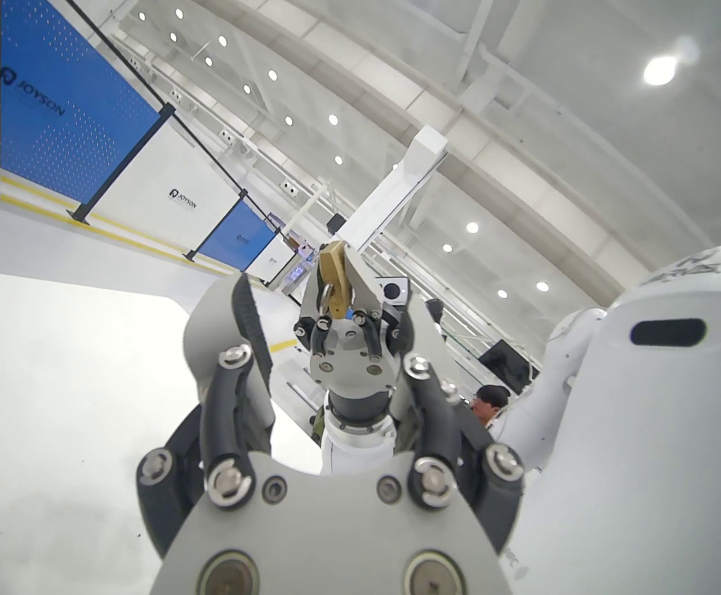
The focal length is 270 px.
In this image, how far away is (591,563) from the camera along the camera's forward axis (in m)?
0.20

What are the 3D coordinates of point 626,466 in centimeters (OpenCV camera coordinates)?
(25.3, 14.7, 21.4)

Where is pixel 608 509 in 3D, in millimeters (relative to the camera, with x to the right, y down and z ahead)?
(234, 182, 209)

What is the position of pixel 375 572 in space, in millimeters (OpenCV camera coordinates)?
(7, 57, 53)

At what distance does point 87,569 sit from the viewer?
187 mm

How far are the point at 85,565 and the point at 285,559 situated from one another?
29.2 centimetres

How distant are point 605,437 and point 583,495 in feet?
0.19

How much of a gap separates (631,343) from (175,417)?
1.912 ft

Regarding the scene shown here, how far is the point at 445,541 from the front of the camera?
57mm

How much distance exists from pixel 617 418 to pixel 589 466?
0.05m

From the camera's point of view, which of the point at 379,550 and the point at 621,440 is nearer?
the point at 379,550

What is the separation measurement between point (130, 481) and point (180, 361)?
26.7 centimetres

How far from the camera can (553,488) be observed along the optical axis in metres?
0.25

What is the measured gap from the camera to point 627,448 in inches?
8.55

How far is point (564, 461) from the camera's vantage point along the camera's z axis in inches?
10.31

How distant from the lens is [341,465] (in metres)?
0.27

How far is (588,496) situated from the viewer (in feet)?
0.74

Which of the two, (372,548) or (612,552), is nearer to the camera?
(372,548)

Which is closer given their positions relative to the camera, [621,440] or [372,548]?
[372,548]

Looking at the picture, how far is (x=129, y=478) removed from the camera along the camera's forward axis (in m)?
0.28

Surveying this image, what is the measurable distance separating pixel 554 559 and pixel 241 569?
1.071ft
